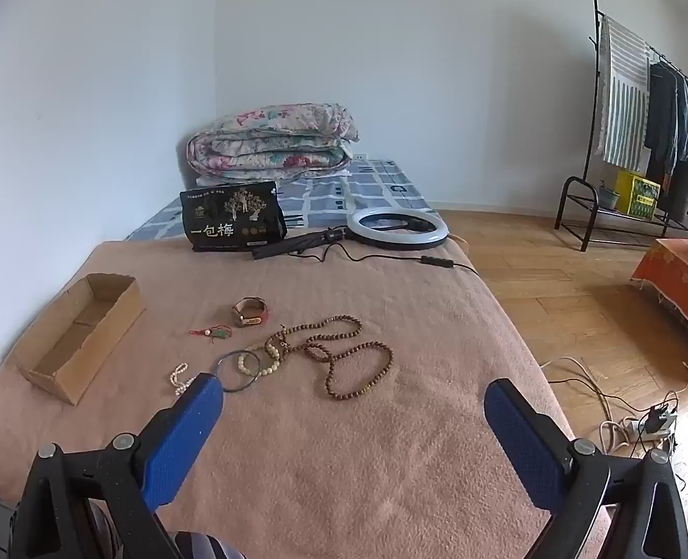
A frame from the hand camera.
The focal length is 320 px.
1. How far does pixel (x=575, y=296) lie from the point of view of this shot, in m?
approximately 1.083 m
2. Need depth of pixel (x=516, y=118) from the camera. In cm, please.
approximately 155.4 cm
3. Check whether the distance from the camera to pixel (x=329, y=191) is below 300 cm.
yes
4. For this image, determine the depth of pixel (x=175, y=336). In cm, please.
approximately 45.1 cm
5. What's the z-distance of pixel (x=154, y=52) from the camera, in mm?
approximately 820 mm
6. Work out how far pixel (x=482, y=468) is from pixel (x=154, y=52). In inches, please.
approximately 58.9 in
